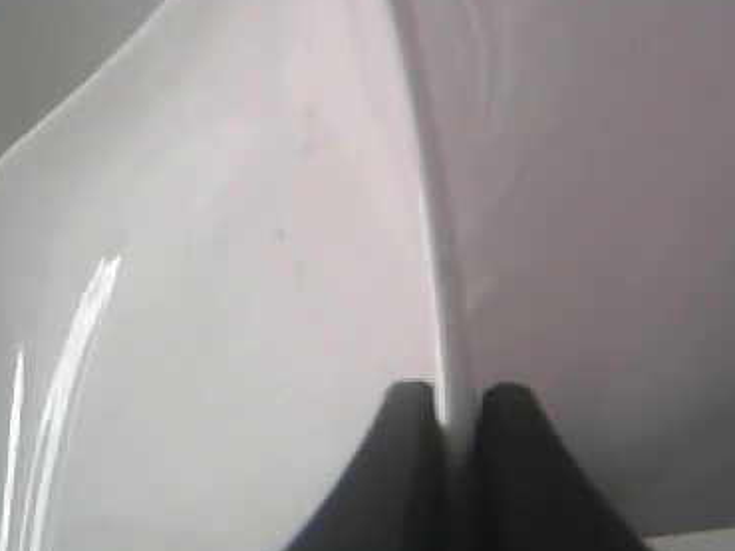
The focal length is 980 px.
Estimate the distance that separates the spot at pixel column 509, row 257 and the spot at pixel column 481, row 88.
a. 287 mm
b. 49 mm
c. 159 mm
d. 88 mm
d. 88 mm
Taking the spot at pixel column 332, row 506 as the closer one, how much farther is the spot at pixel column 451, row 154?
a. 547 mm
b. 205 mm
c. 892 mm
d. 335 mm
d. 335 mm
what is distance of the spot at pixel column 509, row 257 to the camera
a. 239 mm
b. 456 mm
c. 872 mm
b. 456 mm
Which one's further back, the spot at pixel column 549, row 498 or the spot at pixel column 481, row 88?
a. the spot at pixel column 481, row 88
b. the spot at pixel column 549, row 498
a. the spot at pixel column 481, row 88
